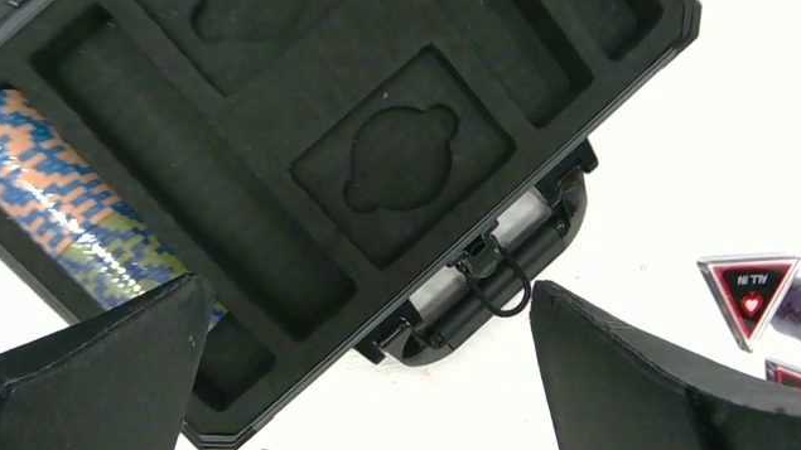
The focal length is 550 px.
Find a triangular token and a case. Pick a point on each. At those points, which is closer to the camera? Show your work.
Triangular token: pixel (748, 280), depth ≈ 34.8 cm
Case: pixel (328, 85), depth ≈ 25.0 cm
Comparison: 25.0 < 34.8
Answer: case
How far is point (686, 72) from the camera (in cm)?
33.3
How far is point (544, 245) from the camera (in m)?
0.308
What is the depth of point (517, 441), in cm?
34.4
